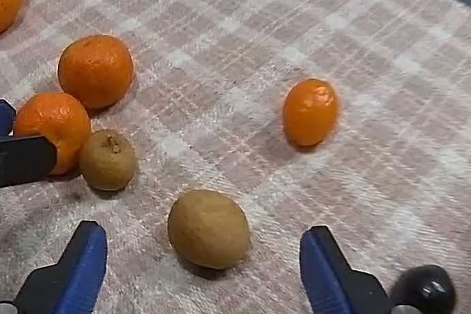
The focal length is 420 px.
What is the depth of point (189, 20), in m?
0.247
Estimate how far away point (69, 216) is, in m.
0.172
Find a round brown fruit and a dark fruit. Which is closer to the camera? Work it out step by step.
Round brown fruit: at (208, 238), depth ≈ 13.6 cm
Dark fruit: at (429, 289), depth ≈ 11.0 cm
Comparison: 11.0 < 13.6
Answer: dark fruit
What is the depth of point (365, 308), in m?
0.077
